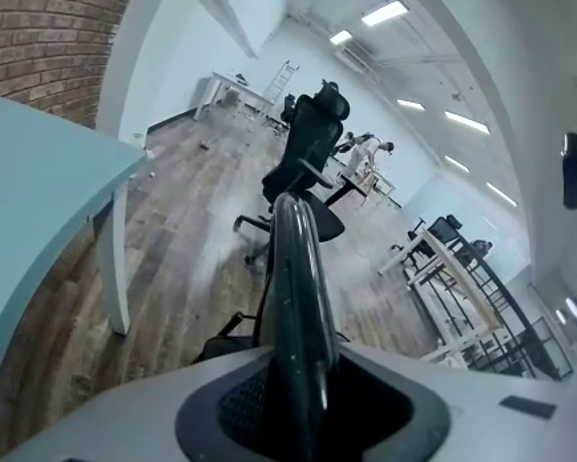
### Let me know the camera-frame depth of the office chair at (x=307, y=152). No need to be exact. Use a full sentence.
From the viewpoint of this photo, the office chair at (x=307, y=152) is 131 cm away.

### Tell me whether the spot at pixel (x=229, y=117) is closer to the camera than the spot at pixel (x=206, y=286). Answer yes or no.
no

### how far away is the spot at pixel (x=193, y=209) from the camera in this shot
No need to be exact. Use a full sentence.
In camera coordinates, the spot at pixel (x=193, y=209) has a depth of 142 cm.

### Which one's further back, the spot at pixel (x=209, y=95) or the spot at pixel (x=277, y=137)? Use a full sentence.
Of the spot at pixel (x=209, y=95) and the spot at pixel (x=277, y=137), the one sitting further away is the spot at pixel (x=277, y=137).

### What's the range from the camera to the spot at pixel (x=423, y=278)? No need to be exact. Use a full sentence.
Measured from the camera, the spot at pixel (x=423, y=278) is 255 cm away.

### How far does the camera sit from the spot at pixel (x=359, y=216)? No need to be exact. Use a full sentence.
The spot at pixel (x=359, y=216) sits 368 cm from the camera.

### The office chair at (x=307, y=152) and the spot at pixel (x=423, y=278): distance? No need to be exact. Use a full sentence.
In the real scene, the office chair at (x=307, y=152) and the spot at pixel (x=423, y=278) are separated by 257 cm, point to point.

